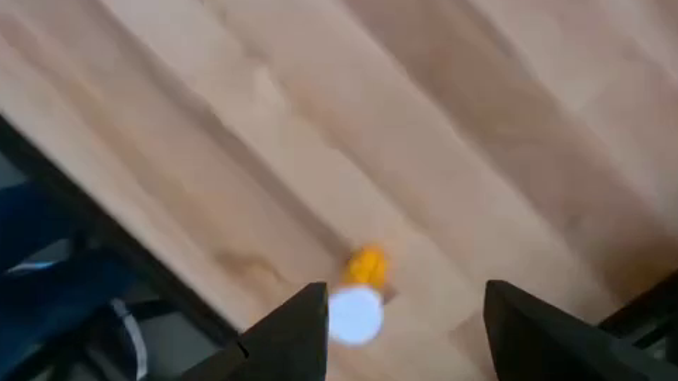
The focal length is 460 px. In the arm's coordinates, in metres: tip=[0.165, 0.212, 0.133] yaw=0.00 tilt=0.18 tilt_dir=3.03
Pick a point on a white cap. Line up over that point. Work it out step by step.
White cap: at (356, 302)
Where the gripper would land: (439, 167)
Error right in the picture ≈ -0.031 m
Error up in the picture ≈ -0.048 m
Picture right, in the arm's axes = (cos(yaw), sin(yaw)) = (cos(0.00), sin(0.00)) = (1.000, 0.000)
Picture up, in the arm's axes = (-sin(yaw), cos(yaw)) = (0.000, 1.000)
Move = error right · picture right + error up · picture up = -0.031 · (1.000, 0.000) + (-0.048) · (0.000, 1.000) = (-0.031, -0.048) m
Goal = tip + move = (0.165, 0.212) + (-0.031, -0.048) = (0.134, 0.164) m
Distance to move = √((-0.031)² + (-0.048)²) = 0.057 m
Lined up to begin with (within 0.02 m)? 0.057 ≥ 0.02, so no
